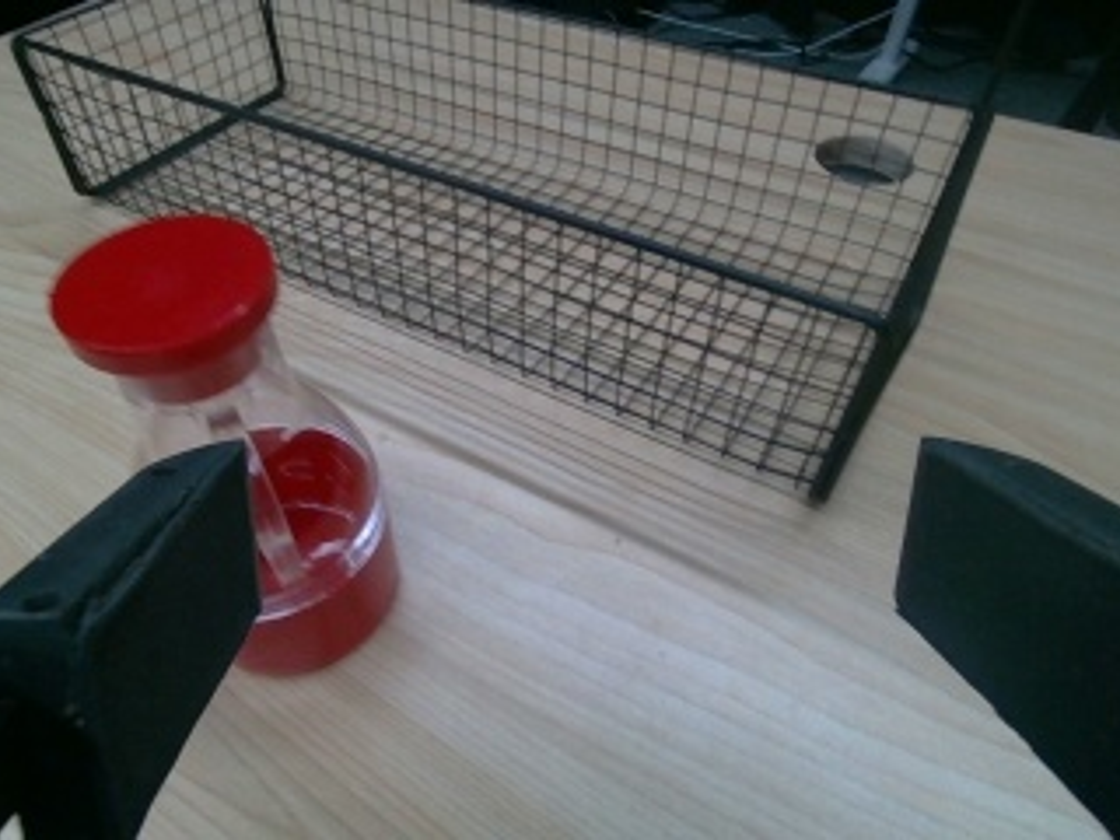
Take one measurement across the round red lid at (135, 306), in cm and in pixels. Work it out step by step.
Real size ≈ 4.1 cm
Edge pixels: (62, 334), (271, 255)
Apparent size = √((271 − 62)² + (334 − 255)²) = 223 px
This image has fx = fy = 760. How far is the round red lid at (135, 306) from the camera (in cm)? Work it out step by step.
Depth = focal length × real size ÷ apparent size = 760 × 4.1 ÷ 223 = 14.0 cm
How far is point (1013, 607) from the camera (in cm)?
7.5
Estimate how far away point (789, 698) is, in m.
0.209
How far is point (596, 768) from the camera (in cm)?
19.8
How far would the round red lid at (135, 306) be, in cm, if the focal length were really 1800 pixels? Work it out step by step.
Depth = focal length × real size ÷ apparent size = 1800 × 4.1 ÷ 223 = 33.1 cm
